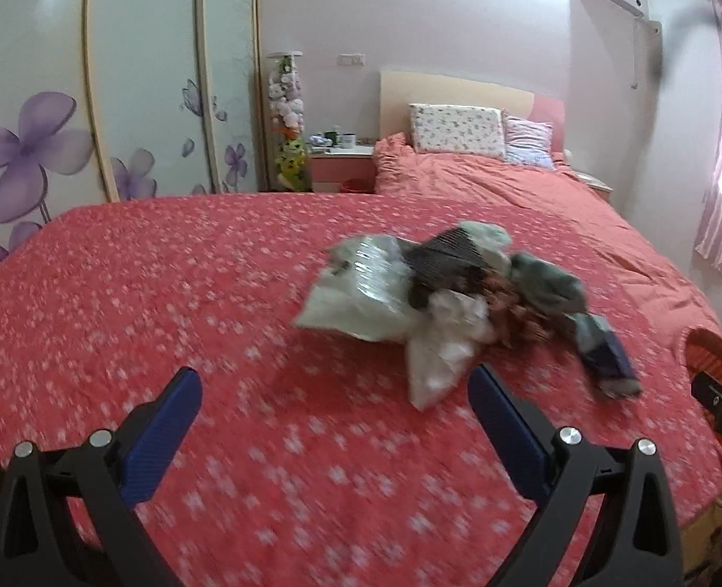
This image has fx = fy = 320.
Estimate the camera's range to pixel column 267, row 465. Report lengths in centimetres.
Roughly 18 centimetres from the viewpoint.
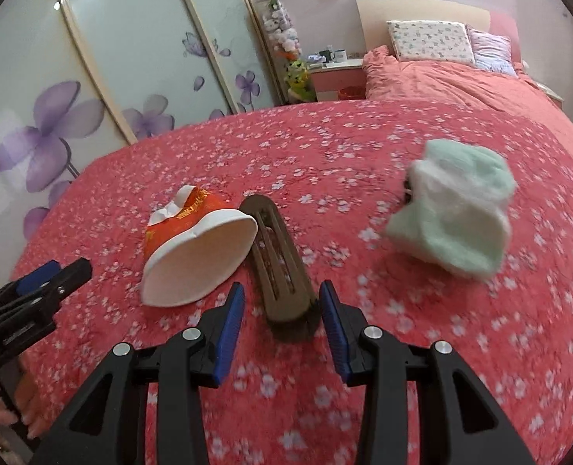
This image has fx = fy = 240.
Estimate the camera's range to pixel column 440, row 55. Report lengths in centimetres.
Roughly 109 centimetres from the viewpoint.
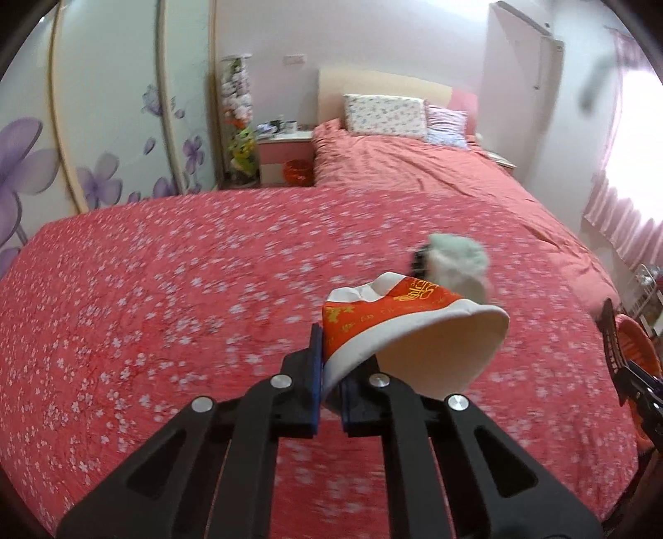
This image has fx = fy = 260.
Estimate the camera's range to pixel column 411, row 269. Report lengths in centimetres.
Roughly 26 centimetres from the viewpoint.
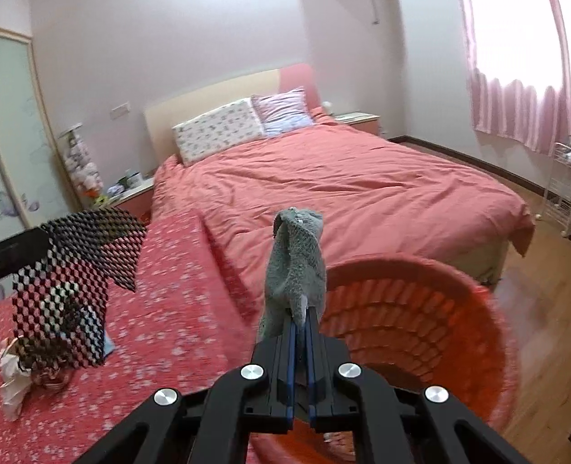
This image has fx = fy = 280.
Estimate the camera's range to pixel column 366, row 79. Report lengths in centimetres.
Roughly 246 centimetres from the viewpoint.
